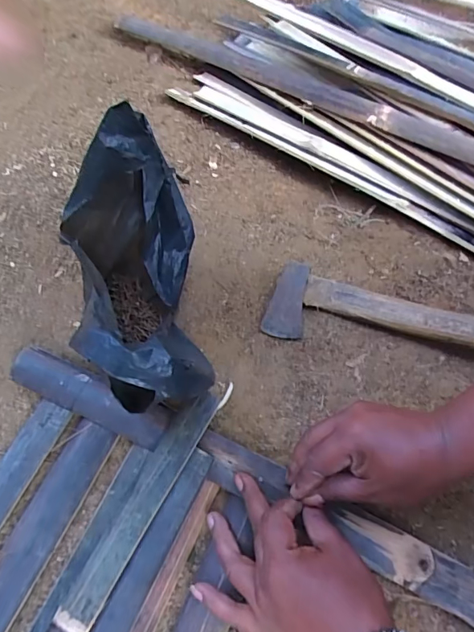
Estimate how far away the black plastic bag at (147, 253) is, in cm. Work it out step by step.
Edges: (110, 107), (151, 404)
Actual size ≈ 27.2 cm
Size in pixels = sqrt((151 - 110)^2 + (404 - 107)^2) = 300 px
Focal length ≈ 450 px
Depth = focal length * actual size / size in pixels = 450 * 27.2 / 300 = 40.8 cm
